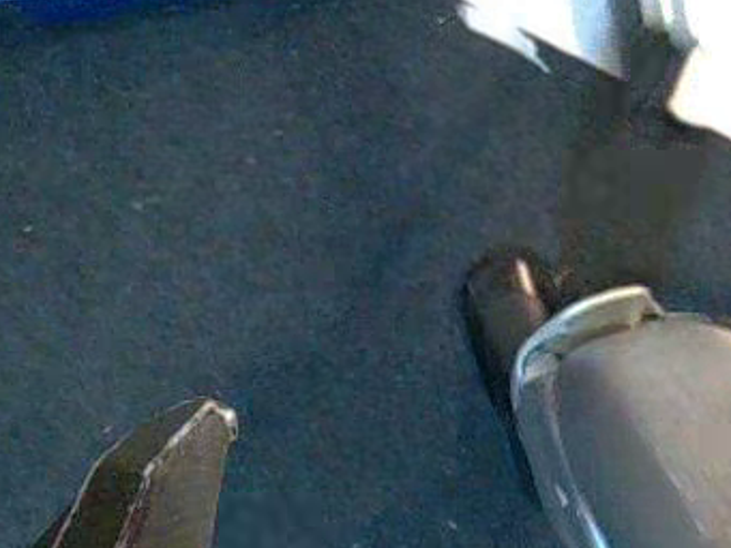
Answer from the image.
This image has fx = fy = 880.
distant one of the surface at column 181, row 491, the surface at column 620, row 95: The surface at column 620, row 95
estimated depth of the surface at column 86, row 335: 25.2in
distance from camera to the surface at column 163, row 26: 25.7in
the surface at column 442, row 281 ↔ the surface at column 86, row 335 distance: 10.2in
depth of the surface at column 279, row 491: 25.2in
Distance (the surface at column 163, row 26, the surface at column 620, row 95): 13.6in
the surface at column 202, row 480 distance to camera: 4.0in
